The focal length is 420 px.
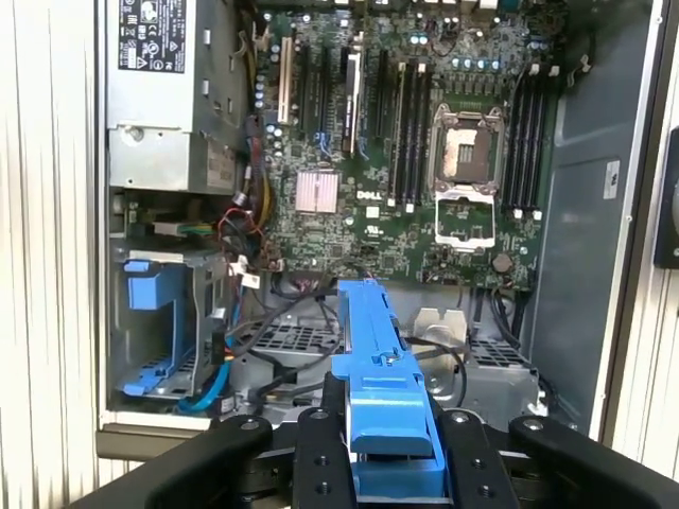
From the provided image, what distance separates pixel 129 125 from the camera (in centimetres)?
32.3

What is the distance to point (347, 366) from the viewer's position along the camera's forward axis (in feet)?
0.437

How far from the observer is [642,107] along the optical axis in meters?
0.322

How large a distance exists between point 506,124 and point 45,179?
0.544 meters

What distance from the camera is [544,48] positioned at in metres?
0.446

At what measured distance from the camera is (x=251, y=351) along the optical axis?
0.416 m

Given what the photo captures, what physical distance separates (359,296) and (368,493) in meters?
0.122

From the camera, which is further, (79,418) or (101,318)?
(79,418)

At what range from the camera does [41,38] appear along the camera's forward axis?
47.5 centimetres

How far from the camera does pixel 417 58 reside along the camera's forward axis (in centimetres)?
44.5

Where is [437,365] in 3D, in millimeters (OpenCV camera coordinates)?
(94, 100, 400)

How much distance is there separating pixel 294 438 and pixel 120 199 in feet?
1.011

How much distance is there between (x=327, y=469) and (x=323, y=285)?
40.1 centimetres

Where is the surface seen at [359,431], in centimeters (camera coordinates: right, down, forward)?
(0.5, 4.1, 10.1)

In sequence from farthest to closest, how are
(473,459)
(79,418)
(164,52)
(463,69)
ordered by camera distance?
(79,418)
(463,69)
(164,52)
(473,459)

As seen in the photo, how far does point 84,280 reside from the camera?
51.5 centimetres

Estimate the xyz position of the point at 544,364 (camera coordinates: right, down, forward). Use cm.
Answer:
(21.8, 11.0, 44.2)

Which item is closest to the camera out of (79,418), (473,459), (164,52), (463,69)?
(473,459)

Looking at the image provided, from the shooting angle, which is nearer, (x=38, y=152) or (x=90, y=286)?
(x=90, y=286)

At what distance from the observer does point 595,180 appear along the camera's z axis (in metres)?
0.374

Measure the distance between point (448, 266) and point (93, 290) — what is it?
1.144 feet

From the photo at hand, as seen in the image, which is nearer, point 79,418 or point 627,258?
point 627,258

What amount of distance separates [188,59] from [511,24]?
0.339m
